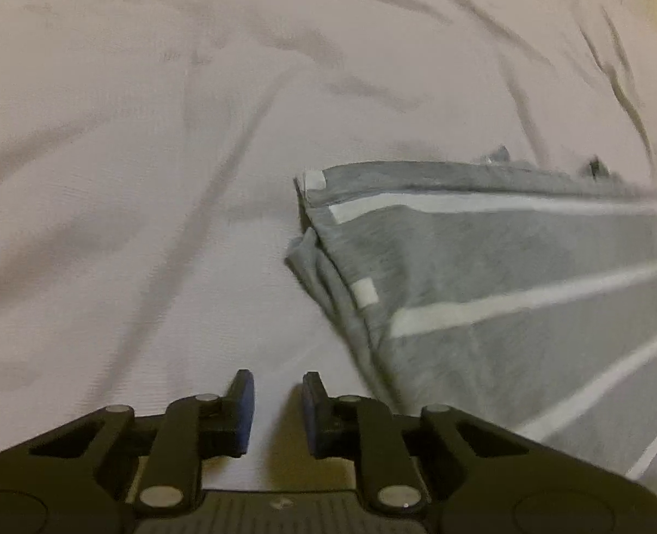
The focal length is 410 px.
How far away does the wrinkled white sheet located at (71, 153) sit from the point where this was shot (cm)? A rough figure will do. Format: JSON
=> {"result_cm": 17}
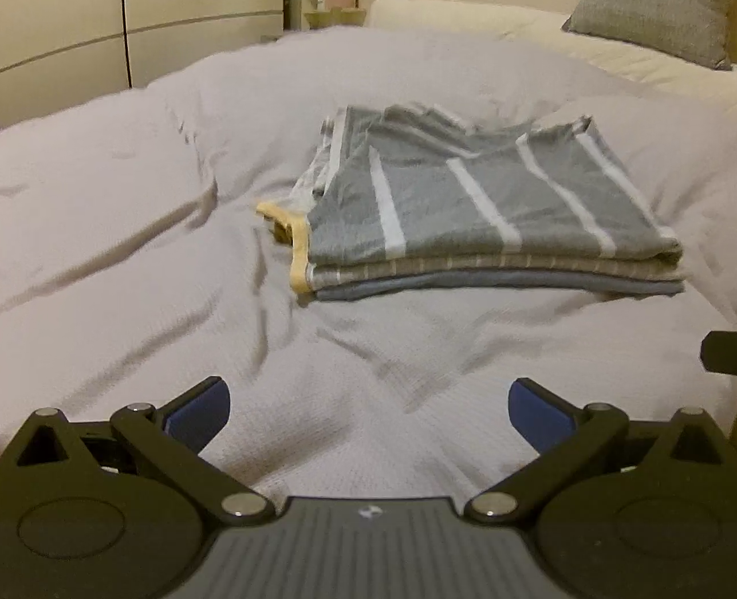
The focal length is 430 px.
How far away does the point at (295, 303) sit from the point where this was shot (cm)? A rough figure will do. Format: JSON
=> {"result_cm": 28}
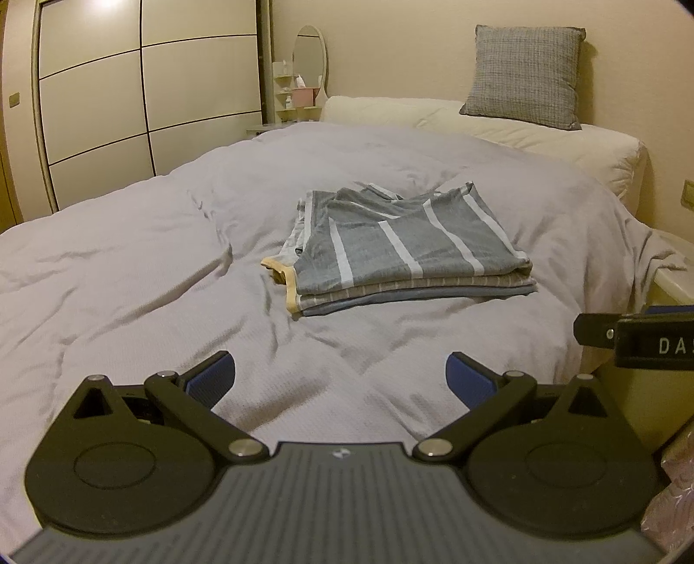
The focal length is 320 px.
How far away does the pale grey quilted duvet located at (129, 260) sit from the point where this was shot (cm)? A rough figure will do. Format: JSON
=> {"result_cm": 51}
